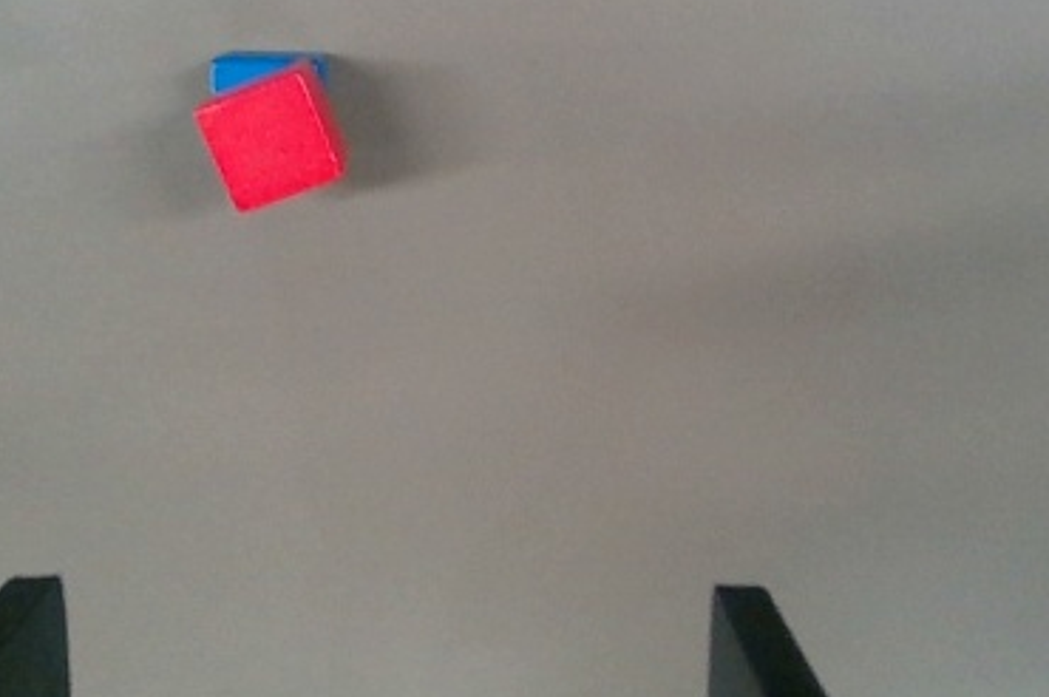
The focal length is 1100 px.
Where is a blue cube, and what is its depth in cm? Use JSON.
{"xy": [270, 69], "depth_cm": 50.3}
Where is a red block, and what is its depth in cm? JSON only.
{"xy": [270, 140], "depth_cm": 45.8}
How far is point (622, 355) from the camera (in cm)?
58.8
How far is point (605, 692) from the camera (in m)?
0.634
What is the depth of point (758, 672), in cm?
12.3
